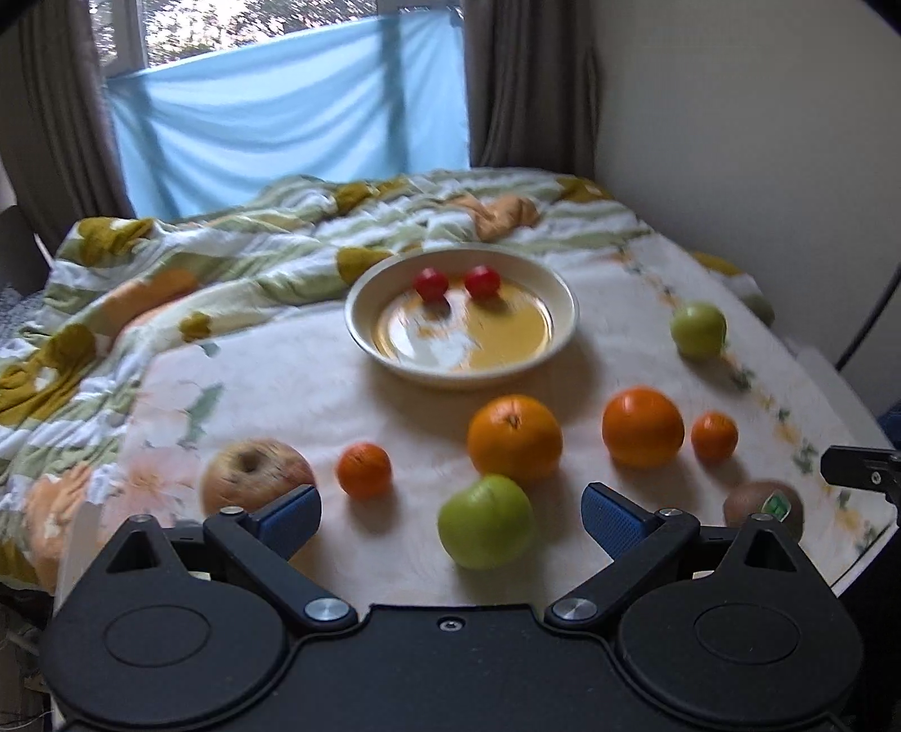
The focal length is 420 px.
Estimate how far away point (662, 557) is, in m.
0.074
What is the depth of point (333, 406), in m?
0.314
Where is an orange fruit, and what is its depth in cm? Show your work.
Location: (514, 438)
Endpoints: (469, 425), (562, 450)
Size in the image = √((562 - 469)² + (450 - 425)²) = 96 px
Real size ≈ 5.8 cm
Distance = focal length × real size / size in the image = 420 × 5.8 / 96 = 25.4 cm
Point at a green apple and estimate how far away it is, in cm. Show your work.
Location: (486, 525)
Endpoints: (446, 551), (527, 499)
Size in the image = √((527 - 446)² + (551 - 499)²) = 96 px
Real size ≈ 5.0 cm
Distance = focal length × real size / size in the image = 420 × 5.0 / 96 = 21.9 cm
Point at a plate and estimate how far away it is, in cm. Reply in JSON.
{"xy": [458, 342], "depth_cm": 35.3}
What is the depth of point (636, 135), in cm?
101.2
